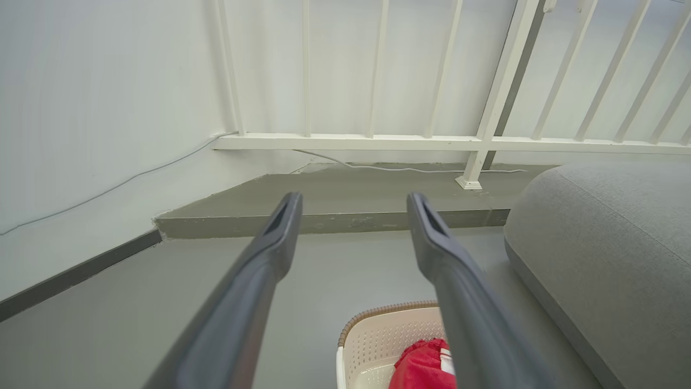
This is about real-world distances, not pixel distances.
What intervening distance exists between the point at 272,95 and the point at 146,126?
0.369 metres

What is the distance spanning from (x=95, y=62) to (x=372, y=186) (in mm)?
767

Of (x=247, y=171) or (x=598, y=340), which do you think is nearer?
(x=598, y=340)

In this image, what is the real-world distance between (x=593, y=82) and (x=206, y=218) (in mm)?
1325

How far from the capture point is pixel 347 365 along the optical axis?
0.434 meters

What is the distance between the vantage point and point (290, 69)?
2.774 feet

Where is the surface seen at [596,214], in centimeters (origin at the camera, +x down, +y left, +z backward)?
(5.3, -45.7, -46.2)

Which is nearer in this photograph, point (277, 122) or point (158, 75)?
point (158, 75)

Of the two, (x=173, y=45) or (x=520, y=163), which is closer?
(x=173, y=45)

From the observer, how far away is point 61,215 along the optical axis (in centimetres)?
54.0

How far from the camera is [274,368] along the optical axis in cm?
48.5

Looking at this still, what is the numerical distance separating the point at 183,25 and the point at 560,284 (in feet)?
3.224

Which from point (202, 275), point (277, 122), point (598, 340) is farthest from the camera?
point (277, 122)

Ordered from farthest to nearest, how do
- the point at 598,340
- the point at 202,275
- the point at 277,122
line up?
the point at 277,122 > the point at 202,275 > the point at 598,340

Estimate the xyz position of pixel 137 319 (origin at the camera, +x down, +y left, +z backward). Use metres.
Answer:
(0.289, 0.446, -0.545)

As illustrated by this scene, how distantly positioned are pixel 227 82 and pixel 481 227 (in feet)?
2.933

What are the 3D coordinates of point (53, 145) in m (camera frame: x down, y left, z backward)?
(-0.078, 0.576, -0.489)

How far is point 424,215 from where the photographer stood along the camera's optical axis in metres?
0.093

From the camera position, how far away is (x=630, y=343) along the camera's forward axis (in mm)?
380

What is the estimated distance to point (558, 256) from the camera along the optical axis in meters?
0.517

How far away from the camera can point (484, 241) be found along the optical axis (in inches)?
31.86

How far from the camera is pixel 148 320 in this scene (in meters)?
0.544

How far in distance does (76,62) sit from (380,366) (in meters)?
0.815
